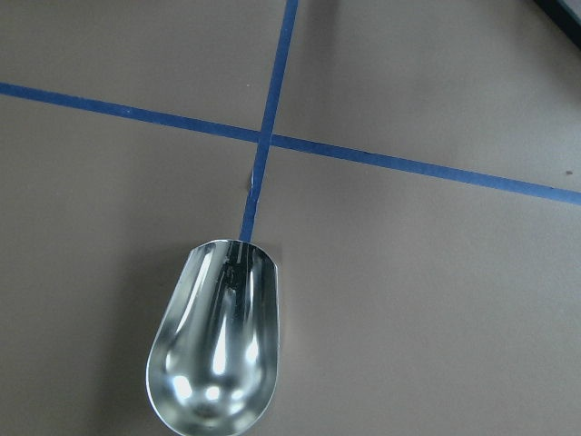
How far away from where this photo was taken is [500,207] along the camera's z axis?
0.35 metres

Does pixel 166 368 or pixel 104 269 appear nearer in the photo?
pixel 166 368

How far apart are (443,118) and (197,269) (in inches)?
9.47

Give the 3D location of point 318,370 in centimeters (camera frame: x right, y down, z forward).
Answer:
(2.2, 12.8, 35.1)

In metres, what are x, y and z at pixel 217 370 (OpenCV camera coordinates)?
(-0.057, 0.119, 0.324)

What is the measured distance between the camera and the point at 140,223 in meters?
0.35

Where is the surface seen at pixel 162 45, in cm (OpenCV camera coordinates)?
(-11.0, -14.6, 35.8)

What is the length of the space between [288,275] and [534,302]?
8.20 inches

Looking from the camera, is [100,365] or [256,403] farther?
[100,365]

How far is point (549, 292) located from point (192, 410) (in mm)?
306

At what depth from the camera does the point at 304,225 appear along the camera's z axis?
0.35m

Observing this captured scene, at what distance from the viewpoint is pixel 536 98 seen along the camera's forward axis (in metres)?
0.36

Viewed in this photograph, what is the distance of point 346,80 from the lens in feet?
1.17

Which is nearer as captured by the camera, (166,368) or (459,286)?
(166,368)

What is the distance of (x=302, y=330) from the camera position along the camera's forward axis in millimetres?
352

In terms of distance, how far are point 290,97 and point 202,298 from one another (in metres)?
0.18

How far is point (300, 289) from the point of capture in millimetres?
353

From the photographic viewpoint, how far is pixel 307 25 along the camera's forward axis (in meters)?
0.36

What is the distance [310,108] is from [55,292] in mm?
264

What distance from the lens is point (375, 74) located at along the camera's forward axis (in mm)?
357

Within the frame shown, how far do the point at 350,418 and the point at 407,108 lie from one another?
0.867 ft
